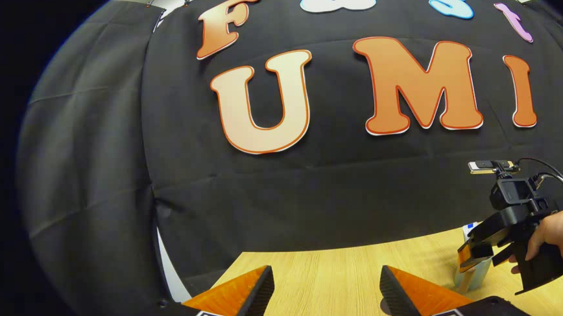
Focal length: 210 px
Let me know the depth of pixel (298, 195).
A) 47.2 centimeters
B) 68.3 centimeters
B)

Pixel (396, 293) vs pixel (480, 74): is the first one farther from the camera?
A) Yes
B) No
B)

Not the pixel distance, the real one: how far is pixel (269, 78) from pixel (298, 195)?
A) 23.8 centimeters
B) 46.6 centimeters
B)

